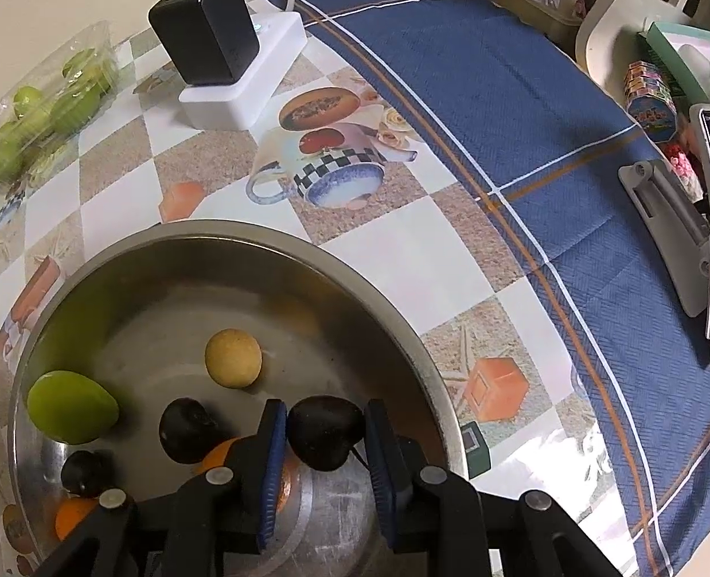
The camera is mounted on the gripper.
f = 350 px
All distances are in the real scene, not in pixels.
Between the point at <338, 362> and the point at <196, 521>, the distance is 100mm.
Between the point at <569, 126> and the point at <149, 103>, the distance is 324mm.
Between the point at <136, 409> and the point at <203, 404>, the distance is 41mm.
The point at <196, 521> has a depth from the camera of 54mm.
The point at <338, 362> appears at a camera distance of 150mm.
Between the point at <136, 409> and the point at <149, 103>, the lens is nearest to the point at <136, 409>.
